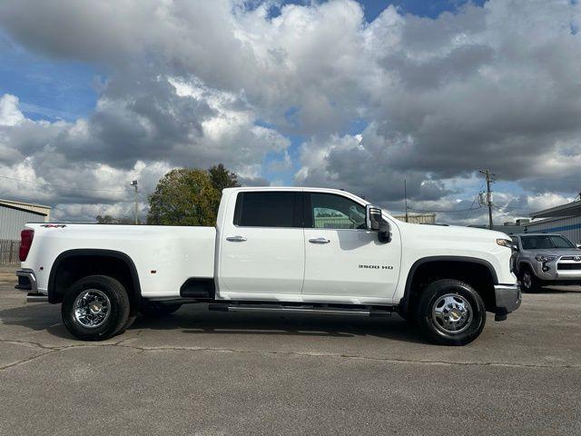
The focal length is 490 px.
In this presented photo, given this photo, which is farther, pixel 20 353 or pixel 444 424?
pixel 20 353

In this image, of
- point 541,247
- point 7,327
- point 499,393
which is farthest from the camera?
point 541,247

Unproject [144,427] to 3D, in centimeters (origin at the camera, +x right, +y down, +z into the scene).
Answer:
(-112, 161, 376)

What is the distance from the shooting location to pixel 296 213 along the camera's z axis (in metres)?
6.62

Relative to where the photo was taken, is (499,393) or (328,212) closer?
(499,393)

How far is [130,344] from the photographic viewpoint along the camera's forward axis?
6.34 metres

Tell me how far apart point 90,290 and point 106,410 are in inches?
108

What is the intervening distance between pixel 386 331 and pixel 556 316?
148 inches

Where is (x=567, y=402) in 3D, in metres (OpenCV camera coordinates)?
(2.42, 1.61, 4.27)

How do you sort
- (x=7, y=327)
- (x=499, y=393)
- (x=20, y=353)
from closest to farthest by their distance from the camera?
(x=499, y=393)
(x=20, y=353)
(x=7, y=327)

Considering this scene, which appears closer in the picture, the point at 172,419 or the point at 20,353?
the point at 172,419

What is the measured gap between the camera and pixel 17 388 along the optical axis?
469 centimetres

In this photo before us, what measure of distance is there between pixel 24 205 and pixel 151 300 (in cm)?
5022

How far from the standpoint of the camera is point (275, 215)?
6629 millimetres

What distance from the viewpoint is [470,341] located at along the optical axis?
626 centimetres

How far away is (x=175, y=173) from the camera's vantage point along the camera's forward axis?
46938mm

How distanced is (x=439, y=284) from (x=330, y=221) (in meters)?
1.62

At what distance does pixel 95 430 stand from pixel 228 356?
2.14m

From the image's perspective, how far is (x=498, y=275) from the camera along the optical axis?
620cm

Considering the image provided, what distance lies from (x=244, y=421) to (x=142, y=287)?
10.3 ft

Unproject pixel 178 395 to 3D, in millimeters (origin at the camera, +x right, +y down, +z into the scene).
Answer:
(-1019, 1613, 4438)

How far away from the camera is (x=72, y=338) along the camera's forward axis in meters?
6.72

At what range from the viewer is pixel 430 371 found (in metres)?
5.16
